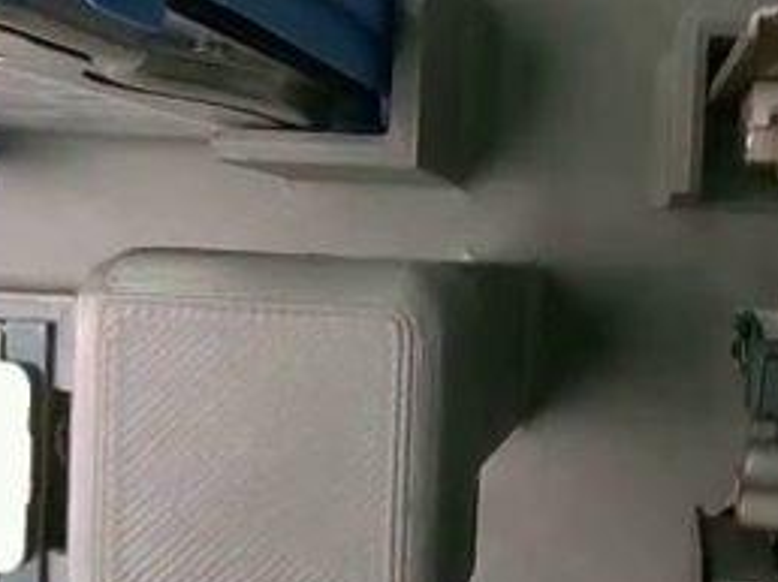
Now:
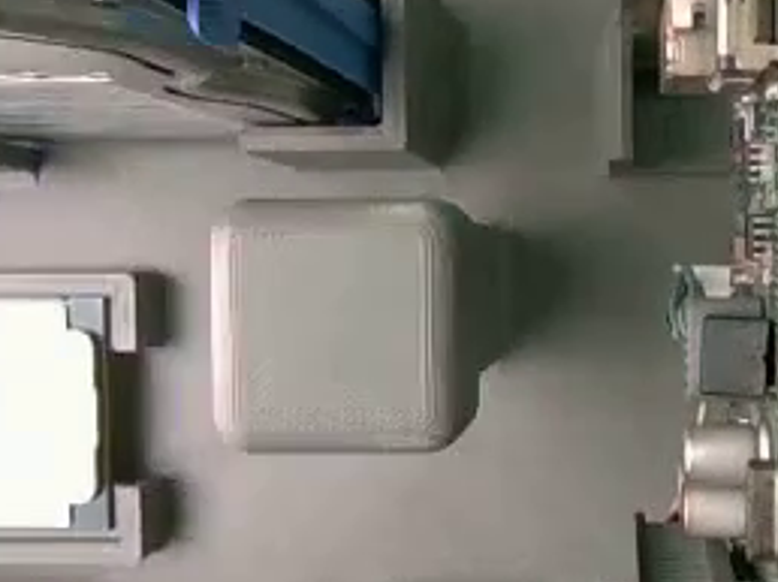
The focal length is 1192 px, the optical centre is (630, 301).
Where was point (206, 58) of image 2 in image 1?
[131, 37]
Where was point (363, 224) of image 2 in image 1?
[305, 303]
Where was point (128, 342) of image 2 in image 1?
[71, 379]
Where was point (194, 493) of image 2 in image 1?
hidden
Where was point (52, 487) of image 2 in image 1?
out of view
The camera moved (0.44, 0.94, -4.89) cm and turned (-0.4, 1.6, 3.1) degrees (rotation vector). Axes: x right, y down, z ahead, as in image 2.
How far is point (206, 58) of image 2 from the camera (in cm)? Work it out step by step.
Same point in image 1: (131, 37)
Lens distortion: small
Without the rotation = (131, 37) rotated by (0.4, -1.6, -3.1) degrees = (77, 54)
Shift in x = 77 - 206 = -129 px
Pixels from centre = 77 - 630 = -553 px
Depth = (focal length * move right - pixels from centre * move ahead) / shift = (1192 * 0.44 - (-553) * (-4.89)) / (-129) = (524.48 - 2704.17) / (-129) = -2179.69 / (-129) = 16.9 cm
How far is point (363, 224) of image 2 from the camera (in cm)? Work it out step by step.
Same point in image 1: (305, 303)
Lens distortion: small
Without the rotation = (305, 303) rotated by (0.4, -1.6, -3.1) degrees = (269, 313)
Shift in x = 269 - 363 = -94 px
Pixels from centre = 269 - 630 = -361 px
Depth = (focal length * move right - pixels from centre * move ahead) / shift = (1192 * 0.44 - (-361) * (-4.89)) / (-94) = (524.48 - 1765.29) / (-94) = -1240.81 / (-94) = 13.2 cm
